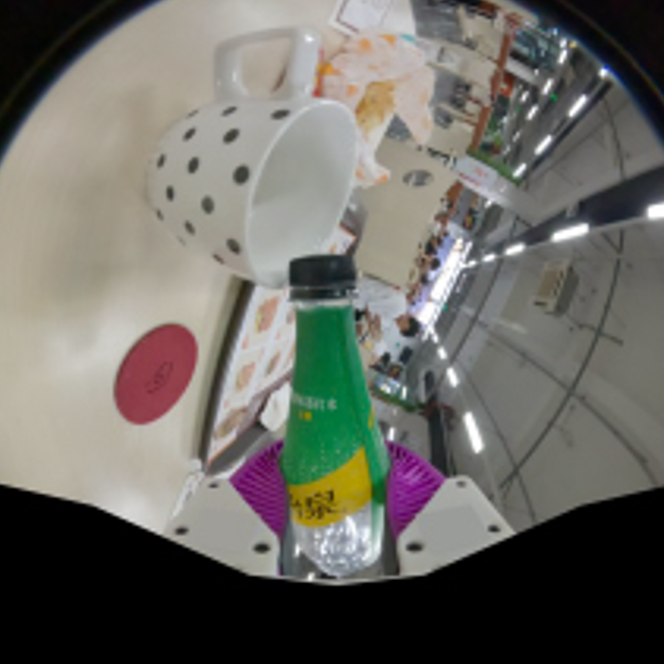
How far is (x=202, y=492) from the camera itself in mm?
79

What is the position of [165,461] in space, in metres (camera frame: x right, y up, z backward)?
(-0.180, -0.137, -0.229)

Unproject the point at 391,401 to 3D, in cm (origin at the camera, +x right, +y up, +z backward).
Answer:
(155.1, -180.0, -689.8)

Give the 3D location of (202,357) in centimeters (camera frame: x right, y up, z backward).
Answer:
(-11.9, -2.3, -23.4)

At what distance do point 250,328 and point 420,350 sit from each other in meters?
8.15

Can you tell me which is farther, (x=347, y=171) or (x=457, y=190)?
(x=457, y=190)

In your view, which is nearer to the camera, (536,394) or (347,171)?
(347,171)

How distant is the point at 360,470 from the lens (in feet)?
0.31

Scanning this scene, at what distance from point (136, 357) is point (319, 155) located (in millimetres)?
167

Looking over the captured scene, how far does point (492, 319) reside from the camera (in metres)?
5.83

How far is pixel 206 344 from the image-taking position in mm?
231

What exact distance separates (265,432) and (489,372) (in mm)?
5781

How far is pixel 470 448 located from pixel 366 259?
5398 millimetres

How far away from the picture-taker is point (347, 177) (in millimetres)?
138

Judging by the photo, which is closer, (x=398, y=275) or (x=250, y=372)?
(x=250, y=372)

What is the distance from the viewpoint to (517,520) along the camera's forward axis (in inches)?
86.49

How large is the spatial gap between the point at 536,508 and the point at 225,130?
390.8 cm

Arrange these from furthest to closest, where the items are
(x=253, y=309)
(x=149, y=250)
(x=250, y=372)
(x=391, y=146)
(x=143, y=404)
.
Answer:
(x=391, y=146) → (x=250, y=372) → (x=253, y=309) → (x=143, y=404) → (x=149, y=250)

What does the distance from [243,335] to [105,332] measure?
16.0cm

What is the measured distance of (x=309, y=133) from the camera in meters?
0.11

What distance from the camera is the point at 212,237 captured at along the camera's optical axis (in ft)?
0.32

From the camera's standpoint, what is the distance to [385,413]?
6.97 metres

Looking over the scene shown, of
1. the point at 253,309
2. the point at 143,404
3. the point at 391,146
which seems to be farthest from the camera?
the point at 391,146
